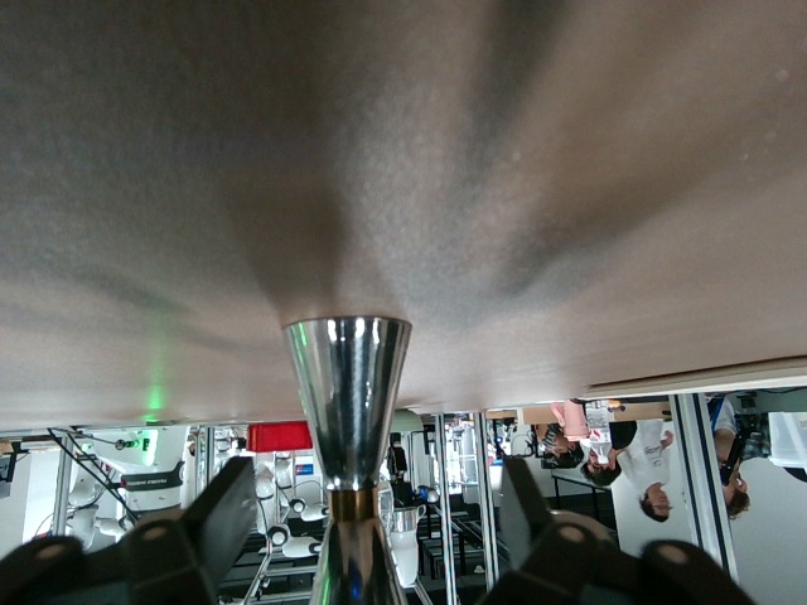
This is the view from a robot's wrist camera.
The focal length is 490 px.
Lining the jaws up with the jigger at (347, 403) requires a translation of 7 millimetres to the left and 36 millimetres up.
